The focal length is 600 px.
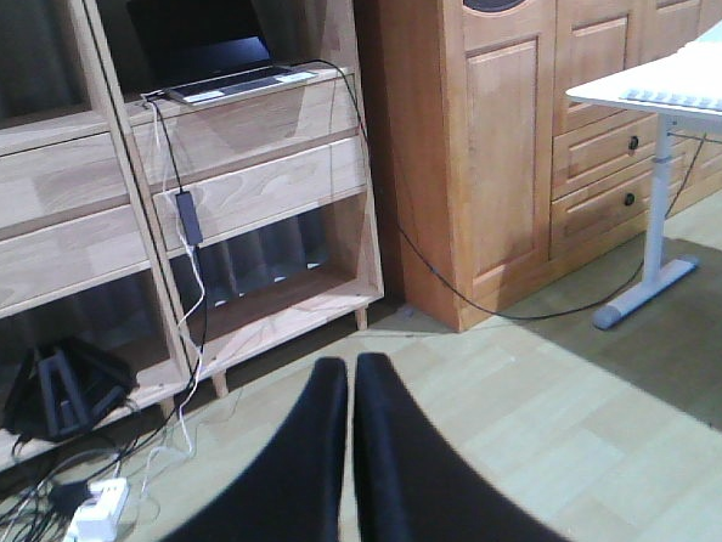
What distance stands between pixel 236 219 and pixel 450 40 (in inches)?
25.56

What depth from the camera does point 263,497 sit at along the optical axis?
2.93 inches

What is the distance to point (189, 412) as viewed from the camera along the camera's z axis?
160.7cm

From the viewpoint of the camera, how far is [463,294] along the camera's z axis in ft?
5.587

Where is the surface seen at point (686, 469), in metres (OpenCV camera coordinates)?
(0.654, 0.399, 1.254)

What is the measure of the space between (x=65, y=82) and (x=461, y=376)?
4.068ft

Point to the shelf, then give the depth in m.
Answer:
(258,125), 1.399 m

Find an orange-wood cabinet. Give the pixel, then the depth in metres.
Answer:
(498, 140), 1.570 metres

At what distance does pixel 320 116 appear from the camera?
1.483m

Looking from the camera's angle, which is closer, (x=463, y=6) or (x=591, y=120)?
(x=463, y=6)

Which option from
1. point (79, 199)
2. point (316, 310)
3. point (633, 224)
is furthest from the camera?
point (633, 224)

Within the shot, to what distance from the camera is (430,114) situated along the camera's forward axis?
1.473 metres

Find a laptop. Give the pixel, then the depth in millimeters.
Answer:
[201, 35], 1430 millimeters

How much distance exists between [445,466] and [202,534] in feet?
0.103

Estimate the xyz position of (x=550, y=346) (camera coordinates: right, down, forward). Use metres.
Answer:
(0.506, 0.203, 1.641)

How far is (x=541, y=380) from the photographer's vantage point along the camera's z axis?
1.534 metres

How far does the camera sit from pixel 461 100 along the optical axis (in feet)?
4.698

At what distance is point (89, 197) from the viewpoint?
123.7 centimetres

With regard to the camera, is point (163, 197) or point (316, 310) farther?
point (316, 310)

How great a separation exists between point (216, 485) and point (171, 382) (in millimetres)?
287
